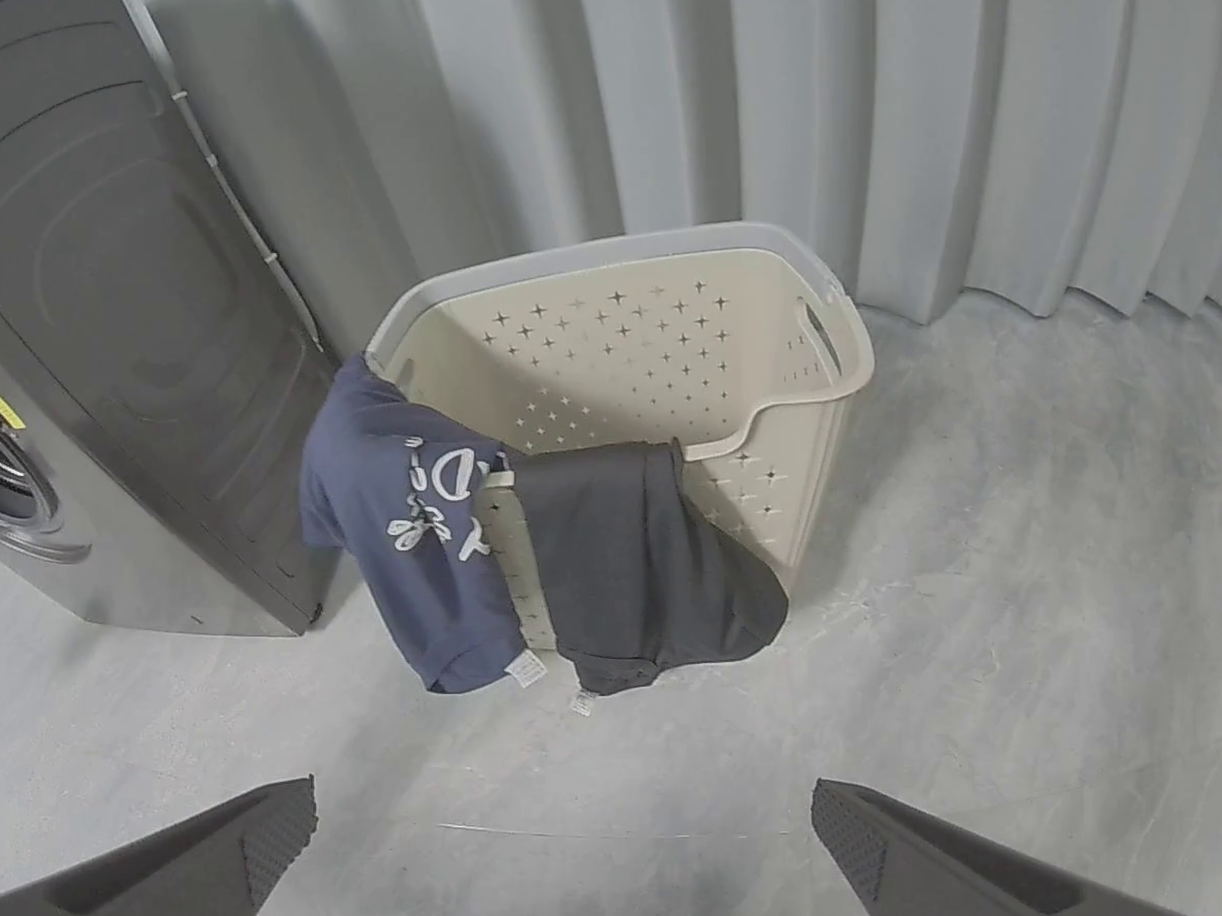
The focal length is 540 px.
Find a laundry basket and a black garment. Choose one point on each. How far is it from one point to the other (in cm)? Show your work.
Laundry basket: pixel (724, 344), depth ≈ 53.5 cm
Black garment: pixel (648, 592), depth ≈ 39.0 cm
Difference across the image ≈ 26.1 cm
Depth difference = 53.5 - 39.0 = 14.5 cm
Distance = √(difference across the image² + depth difference²) = √(26.1² + 14.5²) = 29.9 cm
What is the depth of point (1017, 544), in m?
0.535
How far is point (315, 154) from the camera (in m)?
0.692
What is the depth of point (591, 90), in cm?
61.0
